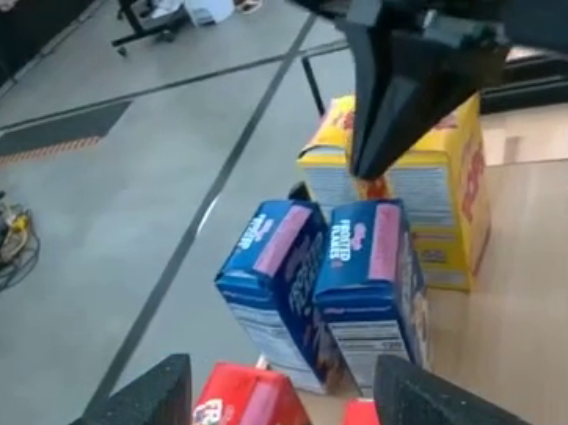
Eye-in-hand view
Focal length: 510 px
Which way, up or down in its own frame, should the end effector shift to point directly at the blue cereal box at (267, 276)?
down

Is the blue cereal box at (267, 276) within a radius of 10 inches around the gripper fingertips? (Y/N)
Y

